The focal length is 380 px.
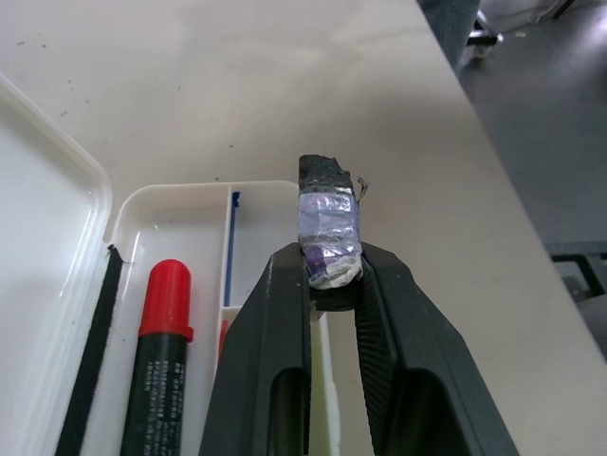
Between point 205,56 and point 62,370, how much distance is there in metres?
0.225

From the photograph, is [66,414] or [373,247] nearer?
[373,247]

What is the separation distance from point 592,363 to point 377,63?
216 mm

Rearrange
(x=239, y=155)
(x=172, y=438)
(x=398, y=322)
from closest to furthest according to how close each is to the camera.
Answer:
(x=398, y=322) → (x=172, y=438) → (x=239, y=155)

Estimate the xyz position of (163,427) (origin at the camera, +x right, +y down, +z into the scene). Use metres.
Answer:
(-0.048, 0.069, 0.128)

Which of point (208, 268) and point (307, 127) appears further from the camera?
point (307, 127)

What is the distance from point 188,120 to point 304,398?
0.672 feet

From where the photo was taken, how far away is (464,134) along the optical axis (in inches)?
8.57

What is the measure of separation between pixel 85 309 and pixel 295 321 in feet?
0.420

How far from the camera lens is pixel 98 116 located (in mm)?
233

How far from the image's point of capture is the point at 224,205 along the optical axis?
185mm

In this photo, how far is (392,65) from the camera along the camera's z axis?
0.850ft

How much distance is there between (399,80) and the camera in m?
0.249

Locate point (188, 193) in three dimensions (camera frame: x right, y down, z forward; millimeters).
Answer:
(-58, -18, 189)

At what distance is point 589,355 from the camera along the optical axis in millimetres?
140

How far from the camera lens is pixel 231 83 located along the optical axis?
251mm

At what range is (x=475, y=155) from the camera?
0.682 feet

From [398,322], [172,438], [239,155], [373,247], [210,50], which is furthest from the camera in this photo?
[210,50]

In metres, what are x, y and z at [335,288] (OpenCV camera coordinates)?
(0.007, 0.013, 0.085)

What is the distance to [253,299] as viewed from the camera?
73mm

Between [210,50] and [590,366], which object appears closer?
[590,366]

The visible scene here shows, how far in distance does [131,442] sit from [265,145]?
6.05 inches

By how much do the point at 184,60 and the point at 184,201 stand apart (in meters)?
0.140
